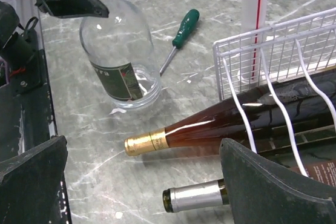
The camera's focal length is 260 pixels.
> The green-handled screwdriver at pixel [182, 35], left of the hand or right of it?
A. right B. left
A. right
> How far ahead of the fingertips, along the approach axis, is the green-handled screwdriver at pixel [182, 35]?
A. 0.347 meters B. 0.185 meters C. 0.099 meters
A. 0.347 meters
